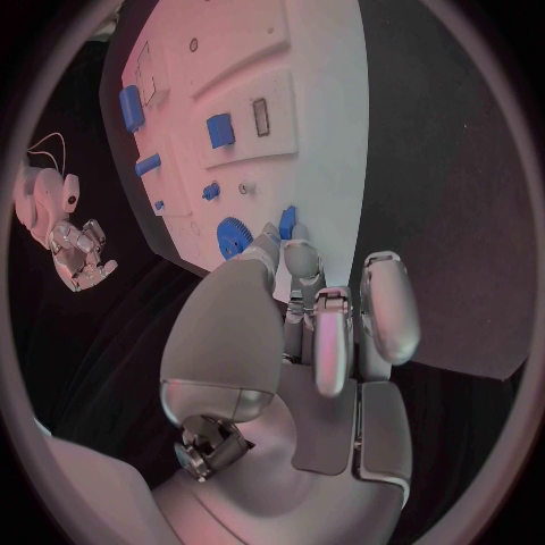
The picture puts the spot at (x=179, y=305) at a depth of 685 mm.
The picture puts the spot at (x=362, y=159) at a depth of 89 mm.
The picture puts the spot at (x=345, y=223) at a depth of 125 mm.
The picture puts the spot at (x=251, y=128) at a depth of 108 mm.
